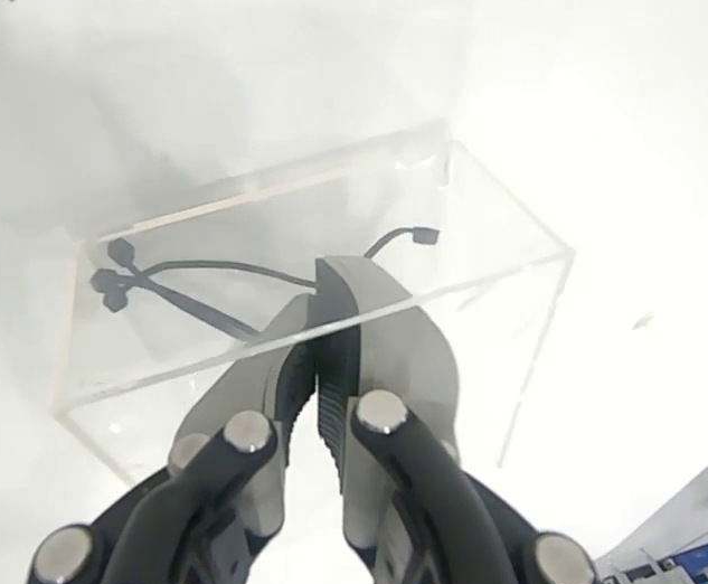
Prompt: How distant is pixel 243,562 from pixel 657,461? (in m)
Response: About 0.376 meters

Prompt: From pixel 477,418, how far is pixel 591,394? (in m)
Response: About 0.063 meters

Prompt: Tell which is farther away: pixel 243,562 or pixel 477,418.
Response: Pixel 477,418

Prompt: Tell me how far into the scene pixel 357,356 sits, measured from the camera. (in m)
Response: About 0.104 meters

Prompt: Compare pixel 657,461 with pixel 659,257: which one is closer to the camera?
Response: Pixel 659,257

